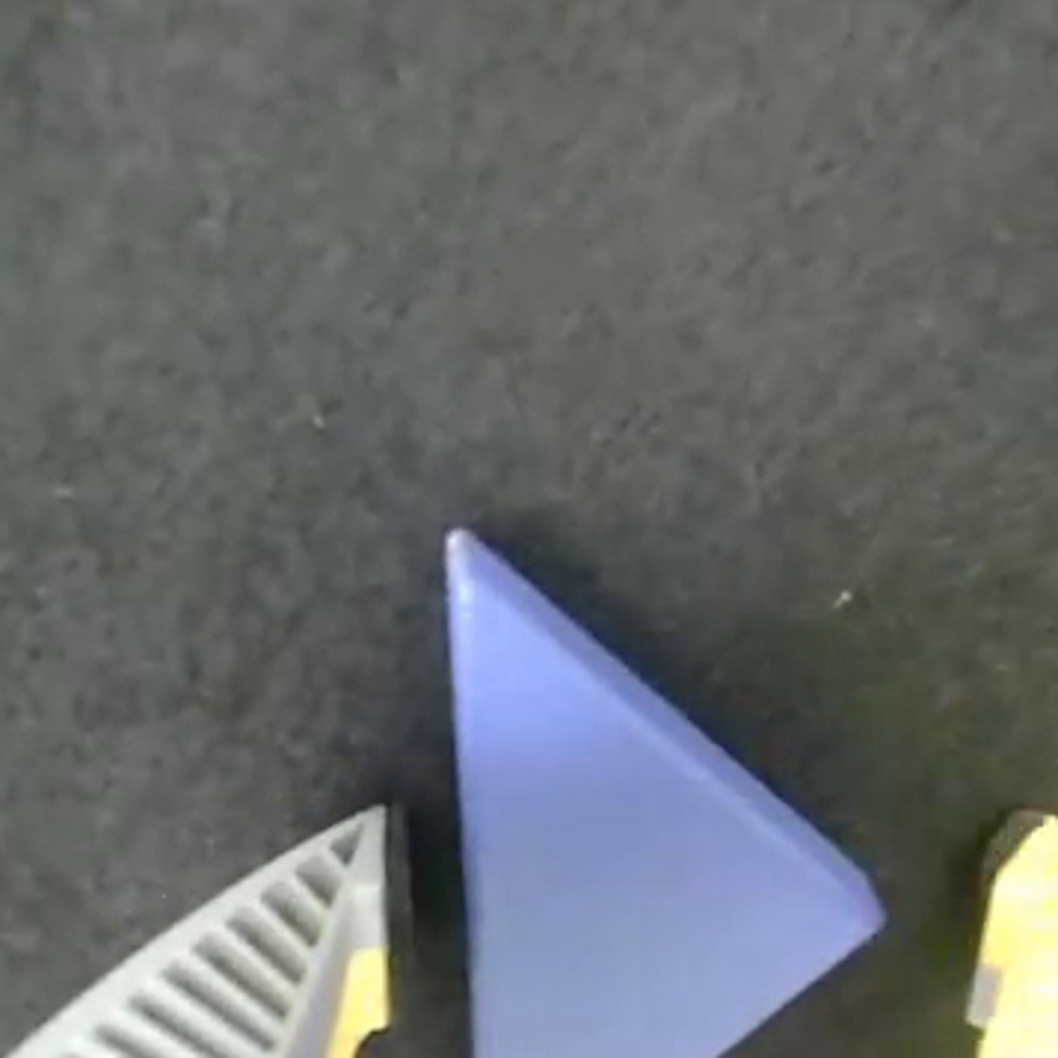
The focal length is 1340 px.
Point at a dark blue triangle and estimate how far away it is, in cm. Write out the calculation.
Position in the image: (600, 884)
Opposite edges: (463, 881), (851, 859)
Size in the image = sqrt((851 - 463)^2 + (881 - 859)^2) = 389 px
Actual size ≈ 3.3 cm
Distance = focal length * actual size / size in the image = 1340 * 3.3 / 389 = 11.4 cm
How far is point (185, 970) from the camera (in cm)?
10.0
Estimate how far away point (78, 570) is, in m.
0.103
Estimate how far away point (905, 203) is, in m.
0.091
